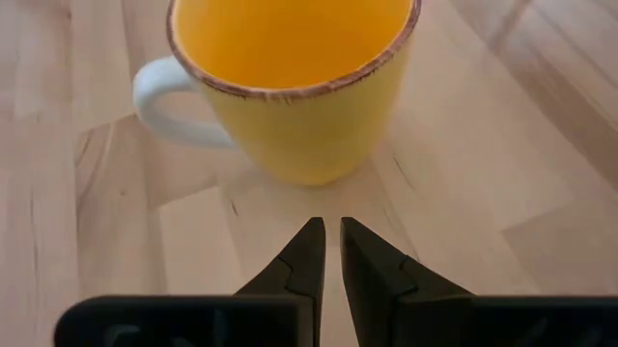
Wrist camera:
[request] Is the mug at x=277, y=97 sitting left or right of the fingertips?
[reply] left
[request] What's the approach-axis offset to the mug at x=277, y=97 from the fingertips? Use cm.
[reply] 0.9cm
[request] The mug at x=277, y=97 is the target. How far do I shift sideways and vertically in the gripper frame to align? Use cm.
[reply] left by 2.0cm, up by 4.3cm
